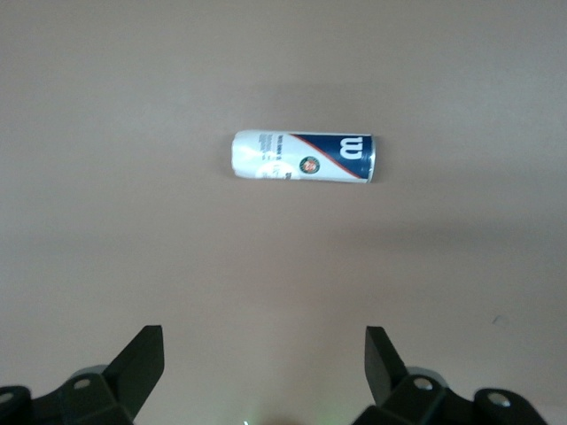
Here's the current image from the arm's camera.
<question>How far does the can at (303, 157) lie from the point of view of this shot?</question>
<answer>Around 498 mm.</answer>
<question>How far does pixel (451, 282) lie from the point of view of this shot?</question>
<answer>Around 598 mm.</answer>
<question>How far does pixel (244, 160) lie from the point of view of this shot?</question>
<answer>Around 511 mm.</answer>
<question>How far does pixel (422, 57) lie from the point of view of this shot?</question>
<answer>Around 528 mm.</answer>
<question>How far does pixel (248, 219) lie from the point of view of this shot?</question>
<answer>Around 600 mm.</answer>
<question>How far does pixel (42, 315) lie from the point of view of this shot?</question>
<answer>Around 671 mm.</answer>
